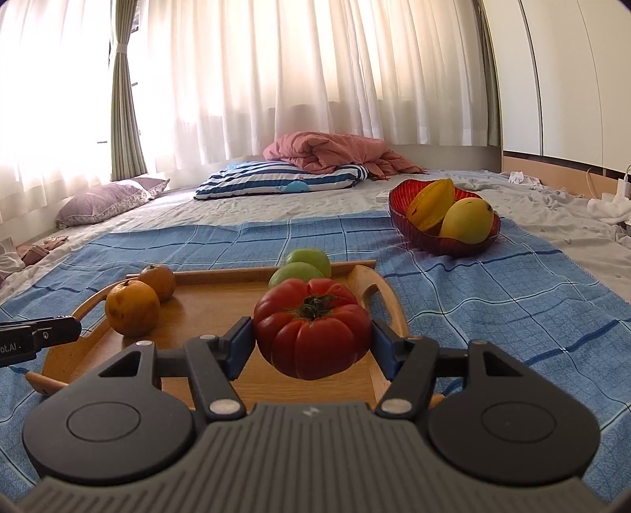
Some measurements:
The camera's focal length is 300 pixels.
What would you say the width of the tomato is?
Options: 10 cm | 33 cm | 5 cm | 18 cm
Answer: 5 cm
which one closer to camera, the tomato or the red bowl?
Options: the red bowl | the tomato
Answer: the tomato
